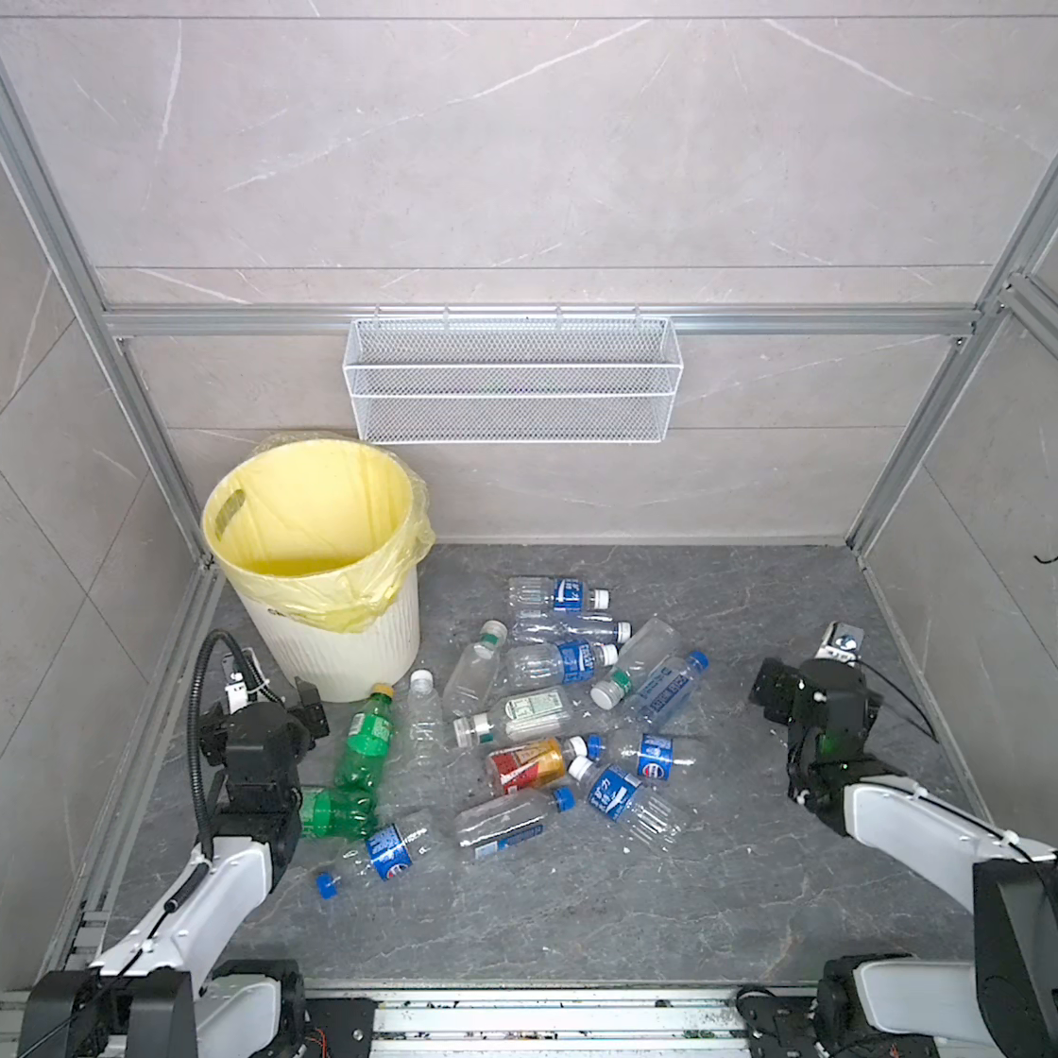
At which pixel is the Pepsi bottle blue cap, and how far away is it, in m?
(388, 851), 0.827 m
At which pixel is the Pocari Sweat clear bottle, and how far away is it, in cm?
(541, 663), 105.4 cm
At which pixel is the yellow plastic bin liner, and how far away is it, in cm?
(329, 531), 103.3 cm
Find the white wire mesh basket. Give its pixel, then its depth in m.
(566, 397), 0.952 m
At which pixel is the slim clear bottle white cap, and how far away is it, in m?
(428, 748), 0.973 m
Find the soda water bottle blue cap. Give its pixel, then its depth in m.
(672, 682), 0.982 m
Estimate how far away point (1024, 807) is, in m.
0.91
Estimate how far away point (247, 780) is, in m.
0.66
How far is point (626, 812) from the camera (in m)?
0.86
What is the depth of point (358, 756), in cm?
91.5
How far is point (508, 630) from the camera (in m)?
1.07
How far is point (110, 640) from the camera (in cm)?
100.2
